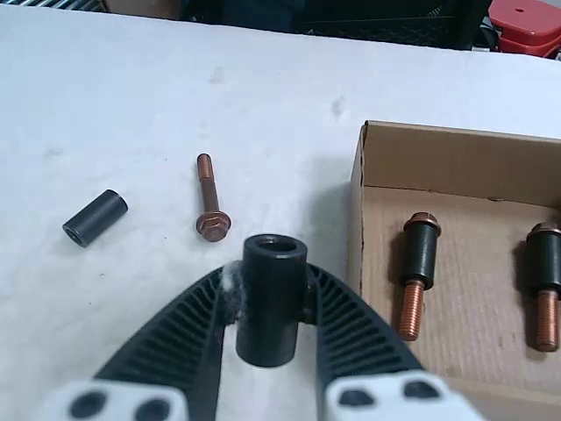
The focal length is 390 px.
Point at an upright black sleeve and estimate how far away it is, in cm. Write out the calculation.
Position in the image: (271, 294)
Edges: (267, 366), (277, 235)
Span in the image = √((277 - 267)² + (366 - 235)²) = 131 px
True span ≈ 4.1 cm
Depth = focal length · true span / span in the image = 390 · 4.1 / 131 = 12.2 cm
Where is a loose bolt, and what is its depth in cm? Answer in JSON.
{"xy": [209, 198], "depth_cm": 25.4}
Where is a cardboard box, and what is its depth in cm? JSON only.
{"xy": [457, 159], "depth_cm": 23.8}
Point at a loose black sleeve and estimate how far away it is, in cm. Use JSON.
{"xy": [95, 217], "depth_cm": 23.5}
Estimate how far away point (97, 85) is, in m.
0.359
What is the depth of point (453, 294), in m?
0.217
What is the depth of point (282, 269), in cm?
11.6
